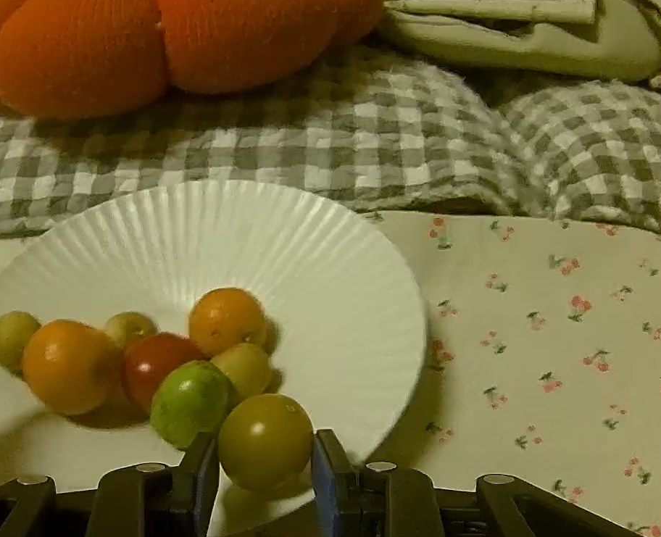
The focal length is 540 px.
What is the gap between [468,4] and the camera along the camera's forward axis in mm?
443

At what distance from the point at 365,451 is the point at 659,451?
14.8 cm

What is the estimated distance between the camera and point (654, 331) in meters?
0.257

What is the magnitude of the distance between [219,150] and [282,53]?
76 mm

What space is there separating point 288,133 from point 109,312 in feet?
0.542

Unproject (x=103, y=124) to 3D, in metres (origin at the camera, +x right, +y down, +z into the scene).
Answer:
(-0.160, -0.106, 0.354)

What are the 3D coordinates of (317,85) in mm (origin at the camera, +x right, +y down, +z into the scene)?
(-7, -136, 387)

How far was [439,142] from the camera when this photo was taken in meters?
0.350

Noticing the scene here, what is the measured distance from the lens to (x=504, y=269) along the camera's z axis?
0.296 metres

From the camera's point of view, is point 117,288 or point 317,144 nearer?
point 117,288

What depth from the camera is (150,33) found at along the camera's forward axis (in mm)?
300

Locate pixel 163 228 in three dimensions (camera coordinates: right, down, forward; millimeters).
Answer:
(-93, -23, 293)

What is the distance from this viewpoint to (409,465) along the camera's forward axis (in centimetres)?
21.1

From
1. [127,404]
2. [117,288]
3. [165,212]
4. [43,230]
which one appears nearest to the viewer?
[127,404]

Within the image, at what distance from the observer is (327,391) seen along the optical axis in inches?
8.44

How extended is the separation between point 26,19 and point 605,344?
0.402 metres

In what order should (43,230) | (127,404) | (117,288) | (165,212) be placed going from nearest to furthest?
1. (127,404)
2. (117,288)
3. (165,212)
4. (43,230)

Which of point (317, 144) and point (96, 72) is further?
point (317, 144)

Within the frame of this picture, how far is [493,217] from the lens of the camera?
0.310 m

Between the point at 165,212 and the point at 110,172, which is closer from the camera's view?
the point at 165,212

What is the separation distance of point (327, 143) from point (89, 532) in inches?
12.01

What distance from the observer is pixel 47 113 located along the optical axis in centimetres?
31.7

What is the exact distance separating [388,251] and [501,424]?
0.314ft
